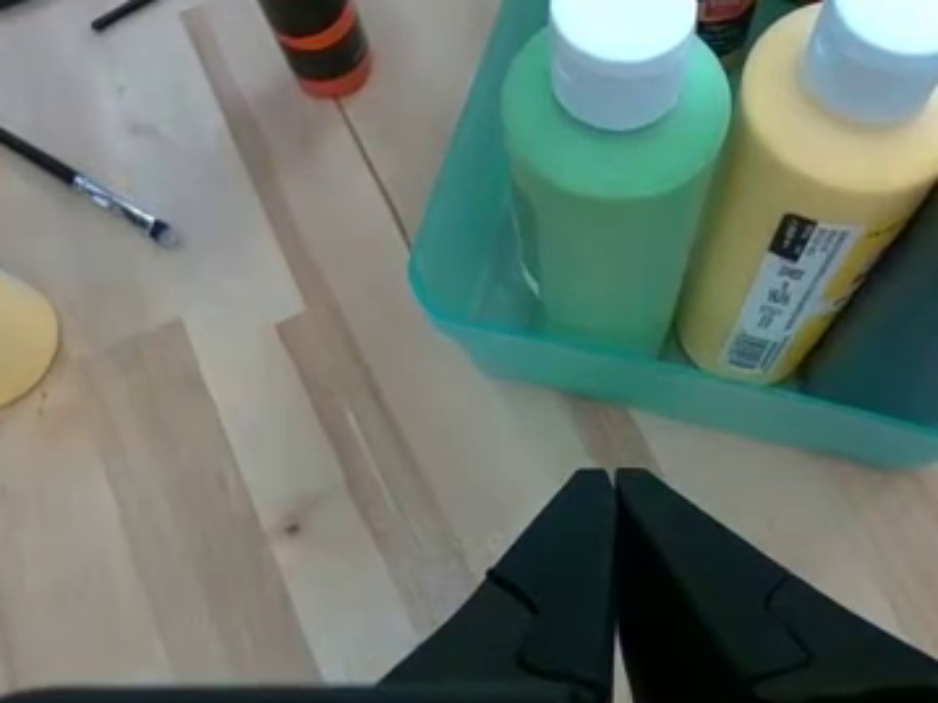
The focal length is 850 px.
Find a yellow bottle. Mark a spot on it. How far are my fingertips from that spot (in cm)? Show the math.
Where the fingertips would meet: at (632, 511), depth ≈ 10.9 cm
Yellow bottle: at (855, 98), depth ≈ 16.4 cm
Forward = object depth - fingertip depth = 16.4 - 10.9 = 5.5 cm
Right of the fingertips ≈ 4.9 cm
Down from the fingertips ≈ -7.1 cm
Distance = √(forward² + right² + down²) = √(5.5² + 4.9² + (-7.1)²) = 10.2 cm
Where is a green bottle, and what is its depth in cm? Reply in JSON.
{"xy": [617, 90], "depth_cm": 15.6}
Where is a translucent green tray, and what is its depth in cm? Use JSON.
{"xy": [466, 270], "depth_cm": 29.7}
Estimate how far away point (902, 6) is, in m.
0.151
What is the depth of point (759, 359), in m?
0.260
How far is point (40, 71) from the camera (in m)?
0.353
